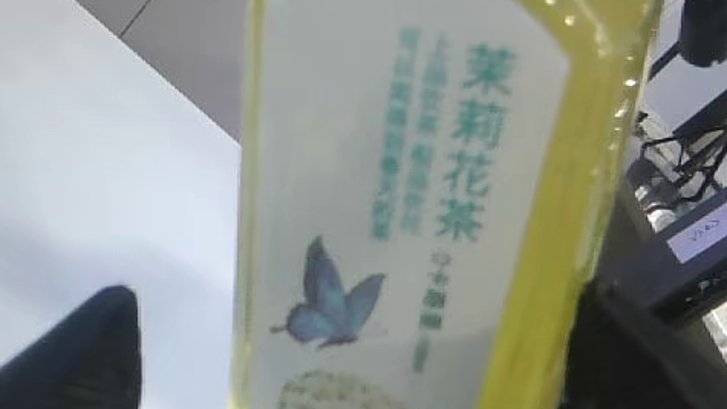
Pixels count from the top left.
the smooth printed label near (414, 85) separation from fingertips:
49 mm.
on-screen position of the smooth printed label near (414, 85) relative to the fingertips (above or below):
Above.
